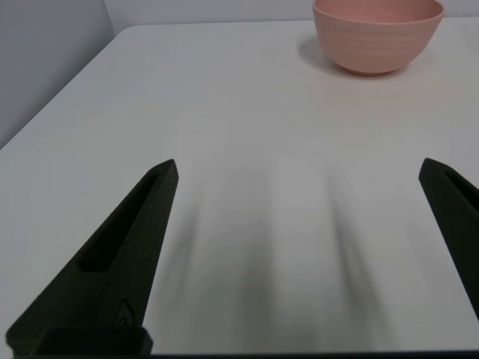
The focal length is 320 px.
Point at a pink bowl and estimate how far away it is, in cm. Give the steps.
Position in the image: (377, 32)
Edge pixels: (318, 38), (431, 38)
Size in pixels = 431 - 318 = 113 px
True size ≈ 12.3 cm
Distance = focal length * true size / size in pixels = 320 * 12.3 / 113 = 34.8 cm
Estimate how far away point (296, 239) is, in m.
0.216
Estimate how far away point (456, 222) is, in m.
0.099
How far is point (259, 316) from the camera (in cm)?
17.8
